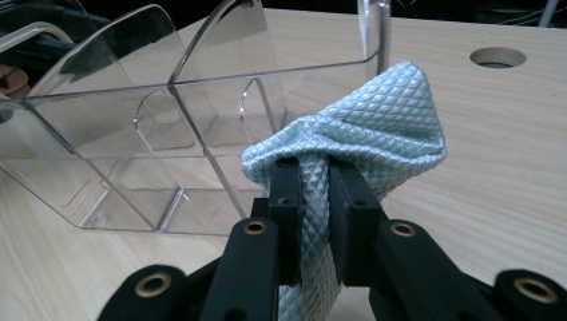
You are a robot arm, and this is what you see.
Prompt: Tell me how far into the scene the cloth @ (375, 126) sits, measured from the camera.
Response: 9.5 cm

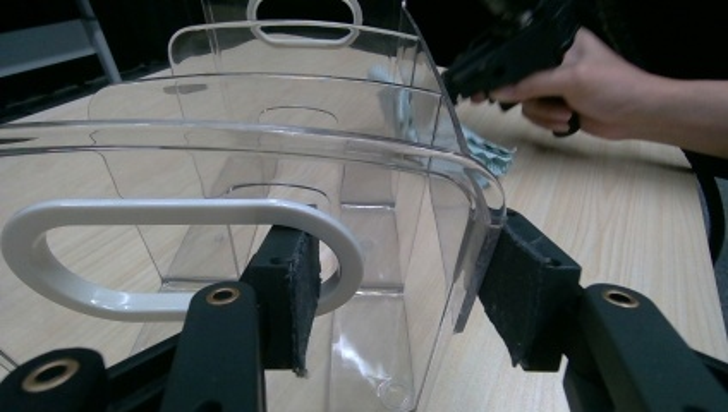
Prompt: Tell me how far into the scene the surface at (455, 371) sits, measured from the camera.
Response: 18.8 cm

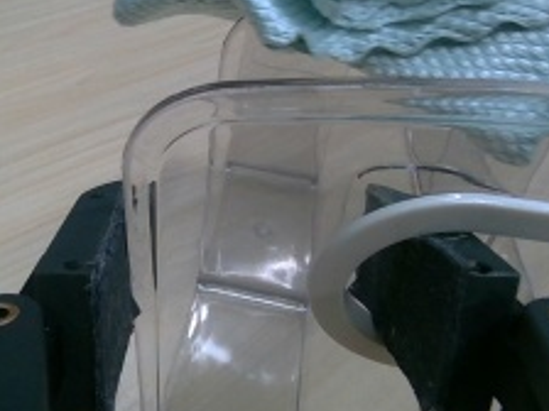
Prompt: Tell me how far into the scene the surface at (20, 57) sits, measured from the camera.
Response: 34.3 cm

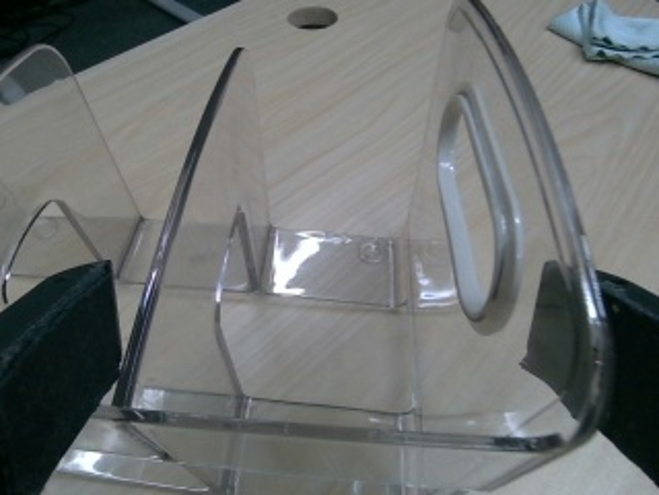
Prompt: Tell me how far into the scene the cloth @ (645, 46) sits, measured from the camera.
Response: 38.3 cm

